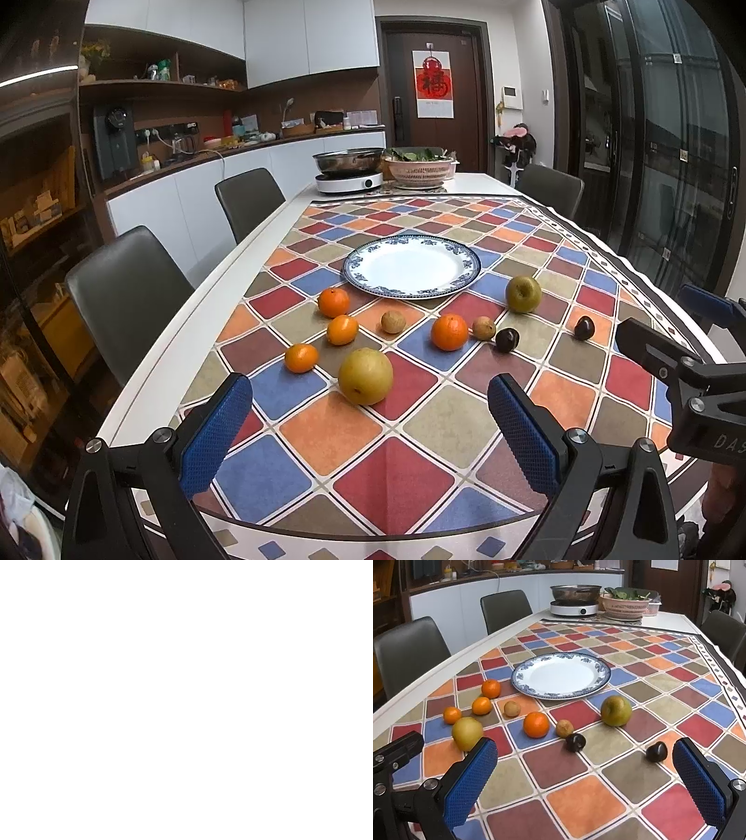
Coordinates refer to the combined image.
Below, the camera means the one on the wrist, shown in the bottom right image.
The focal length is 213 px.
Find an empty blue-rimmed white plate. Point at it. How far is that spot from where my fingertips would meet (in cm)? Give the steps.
Where the fingertips would meet: at (586, 734), depth: about 12.9 cm
Empty blue-rimmed white plate: at (527, 678), depth: about 45.6 cm
Forward = object depth - fingertip depth = 45.6 - 12.9 = 32.7 cm
Right of the fingertips: about -12.8 cm
Down from the fingertips: about -3.1 cm
Straight-line distance = sqrt(forward^2 + right^2 + down^2) = sqrt(32.7^2 + (-12.8)^2 + (-3.1)^2) = 35.3 cm
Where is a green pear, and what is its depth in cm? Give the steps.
Position in the image: (616, 710)
Edge pixels: (600, 710), (632, 710)
Size in pixels = 632 - 600 = 32 px
True size: about 4.8 cm
Distance = focal length * true size / size in pixels = 213 * 4.8 / 32 = 31.9 cm
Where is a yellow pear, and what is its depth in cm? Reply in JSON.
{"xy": [467, 733], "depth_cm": 25.1}
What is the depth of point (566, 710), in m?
0.36
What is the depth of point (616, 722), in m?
0.31
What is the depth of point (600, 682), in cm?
42.6
